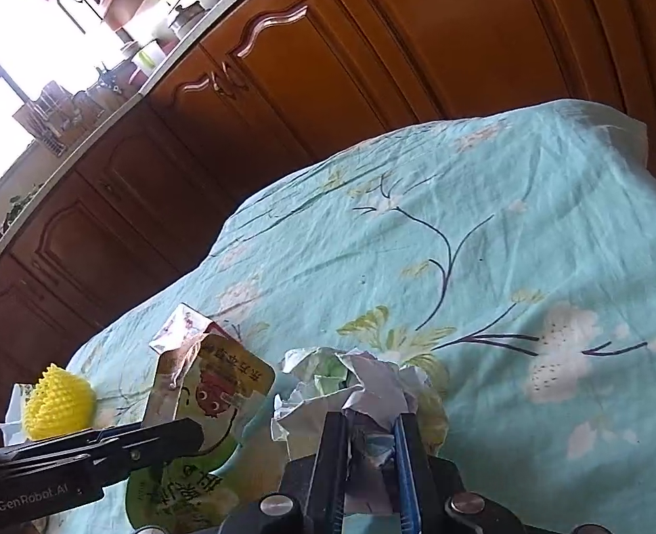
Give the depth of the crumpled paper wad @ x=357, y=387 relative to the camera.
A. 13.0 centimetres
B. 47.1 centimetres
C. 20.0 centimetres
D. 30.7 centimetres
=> A
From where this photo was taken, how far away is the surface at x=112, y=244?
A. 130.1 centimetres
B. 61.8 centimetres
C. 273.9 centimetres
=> A
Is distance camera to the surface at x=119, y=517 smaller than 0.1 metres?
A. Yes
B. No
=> B
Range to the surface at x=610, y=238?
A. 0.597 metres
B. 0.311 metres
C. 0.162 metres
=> C
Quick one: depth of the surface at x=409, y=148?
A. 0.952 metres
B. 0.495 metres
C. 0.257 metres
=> B
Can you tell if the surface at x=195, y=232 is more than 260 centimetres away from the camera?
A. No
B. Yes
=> A
